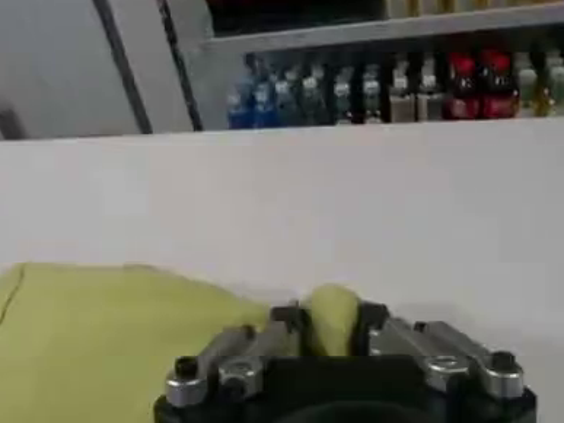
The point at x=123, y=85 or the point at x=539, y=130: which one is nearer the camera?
The point at x=539, y=130.

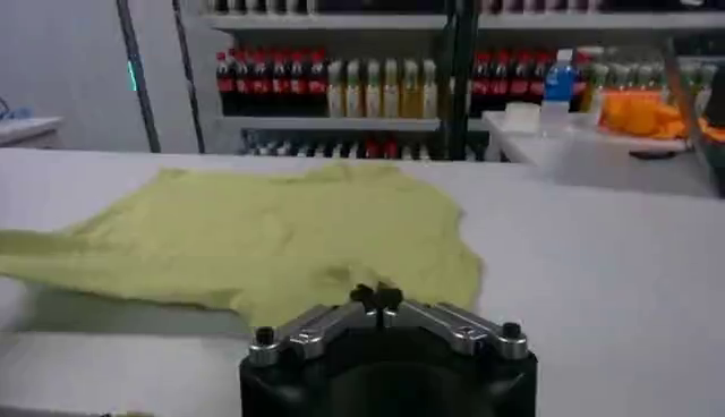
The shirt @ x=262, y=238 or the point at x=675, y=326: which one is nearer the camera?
The point at x=675, y=326.

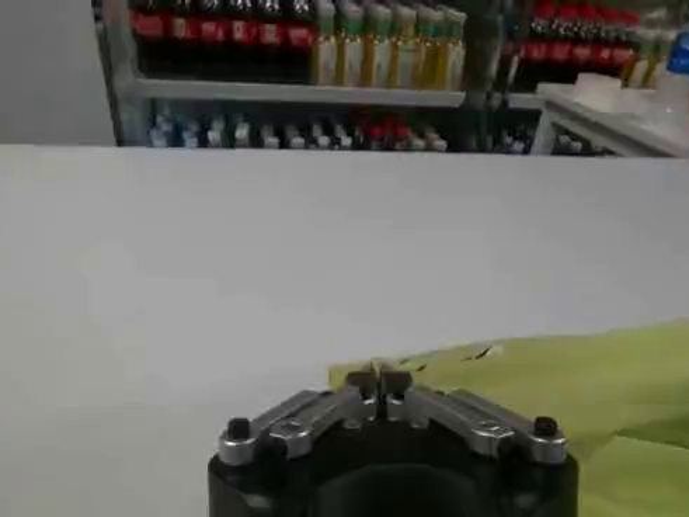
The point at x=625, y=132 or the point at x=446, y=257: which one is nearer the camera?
The point at x=446, y=257.

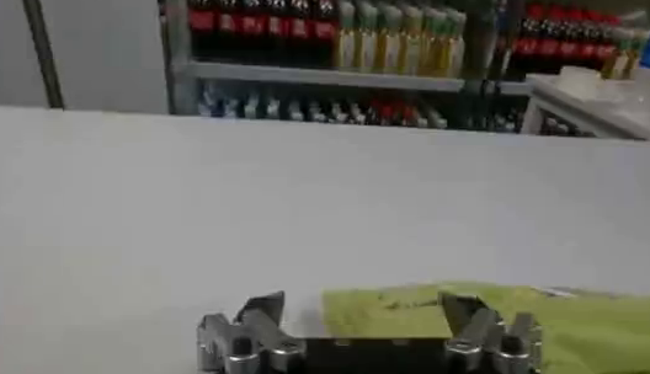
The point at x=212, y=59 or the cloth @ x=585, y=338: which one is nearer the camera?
The cloth @ x=585, y=338.

